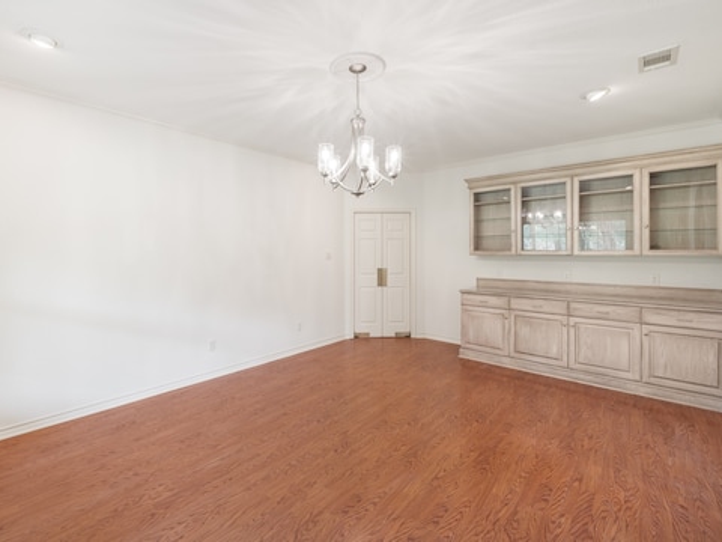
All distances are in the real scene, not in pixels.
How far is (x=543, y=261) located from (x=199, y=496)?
4750 millimetres

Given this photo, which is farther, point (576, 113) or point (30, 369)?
point (576, 113)

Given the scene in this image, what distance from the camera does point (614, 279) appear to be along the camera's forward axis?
4.88m

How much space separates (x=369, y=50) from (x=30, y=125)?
8.91 ft

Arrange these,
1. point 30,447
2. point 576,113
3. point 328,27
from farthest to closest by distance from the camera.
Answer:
point 576,113 > point 30,447 > point 328,27

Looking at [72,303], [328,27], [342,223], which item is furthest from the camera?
[342,223]

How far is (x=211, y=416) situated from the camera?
11.0 feet

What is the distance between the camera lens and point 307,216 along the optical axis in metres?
5.66

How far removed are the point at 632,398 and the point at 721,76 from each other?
282cm

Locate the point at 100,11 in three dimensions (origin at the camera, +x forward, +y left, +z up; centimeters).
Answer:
(203, 143, 141)

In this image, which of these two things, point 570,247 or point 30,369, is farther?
point 570,247

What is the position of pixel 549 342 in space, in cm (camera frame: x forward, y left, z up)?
(470, -211, -81)

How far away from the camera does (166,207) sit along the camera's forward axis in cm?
388

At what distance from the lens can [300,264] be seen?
5.52 m

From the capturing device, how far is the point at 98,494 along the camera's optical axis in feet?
7.31

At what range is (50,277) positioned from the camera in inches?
120

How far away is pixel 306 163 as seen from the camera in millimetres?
5612

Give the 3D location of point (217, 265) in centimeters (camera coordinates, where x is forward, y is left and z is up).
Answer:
(440, 166, 6)

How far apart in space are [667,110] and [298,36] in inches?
141

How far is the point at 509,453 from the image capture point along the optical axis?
2.89 metres

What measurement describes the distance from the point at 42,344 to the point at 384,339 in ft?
15.0

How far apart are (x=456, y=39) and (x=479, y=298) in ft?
11.1
